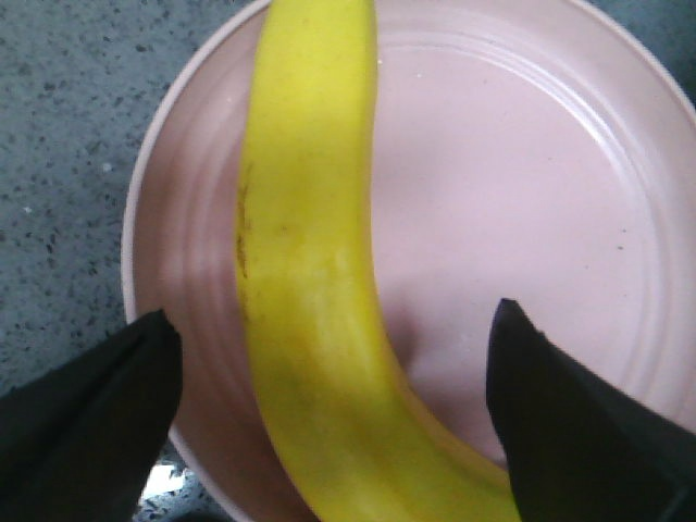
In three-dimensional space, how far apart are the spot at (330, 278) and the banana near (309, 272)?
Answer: 0.6 centimeters
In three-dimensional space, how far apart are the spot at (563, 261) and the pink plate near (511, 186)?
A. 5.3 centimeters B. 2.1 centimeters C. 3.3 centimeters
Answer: C
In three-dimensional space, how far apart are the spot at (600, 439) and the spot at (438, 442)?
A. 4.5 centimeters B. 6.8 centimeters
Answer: B
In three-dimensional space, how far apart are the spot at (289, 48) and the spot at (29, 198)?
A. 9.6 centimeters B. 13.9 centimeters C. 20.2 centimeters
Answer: A
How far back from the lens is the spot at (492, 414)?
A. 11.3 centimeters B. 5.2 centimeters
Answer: A
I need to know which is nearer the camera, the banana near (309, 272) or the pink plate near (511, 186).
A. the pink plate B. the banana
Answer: B
